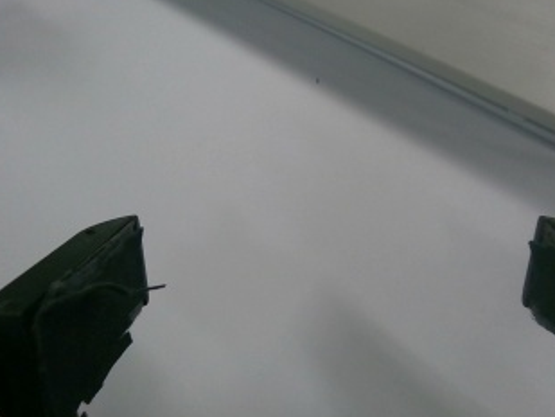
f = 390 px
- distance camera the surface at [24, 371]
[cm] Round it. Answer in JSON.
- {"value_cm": 6}
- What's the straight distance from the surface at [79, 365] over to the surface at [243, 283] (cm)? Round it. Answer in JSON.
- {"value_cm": 10}
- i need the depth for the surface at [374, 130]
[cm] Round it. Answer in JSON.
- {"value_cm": 21}
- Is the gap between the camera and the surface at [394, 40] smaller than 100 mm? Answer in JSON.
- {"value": false}
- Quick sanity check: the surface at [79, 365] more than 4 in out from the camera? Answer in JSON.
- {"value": false}
